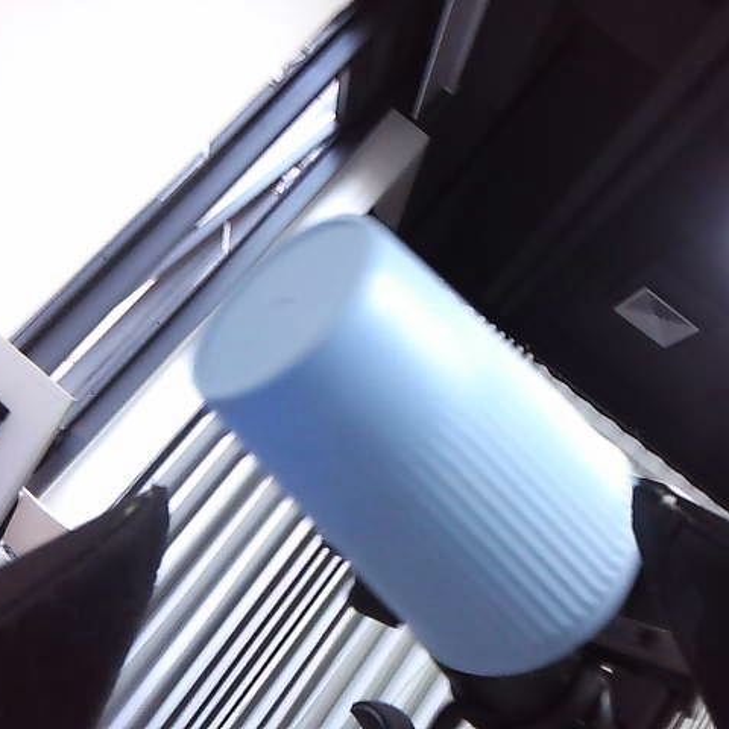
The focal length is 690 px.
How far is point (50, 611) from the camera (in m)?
0.094
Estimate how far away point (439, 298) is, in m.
0.219
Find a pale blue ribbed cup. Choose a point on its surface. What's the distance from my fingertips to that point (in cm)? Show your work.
Where the fingertips would meet: pixel (400, 504), depth ~ 13.3 cm
Pale blue ribbed cup: pixel (421, 441), depth ~ 19.8 cm
Ahead = object depth - fingertip depth = 19.8 - 13.3 = 6.5 cm
Right of the fingertips ~ 0.6 cm
Down from the fingertips ~ -0.5 cm
Straight-line distance = sqrt(ahead**2 + right**2 + down**2) = sqrt(6.5**2 + 0.6**2 + (-0.5)**2) = 6.5 cm
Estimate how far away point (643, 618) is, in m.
0.294
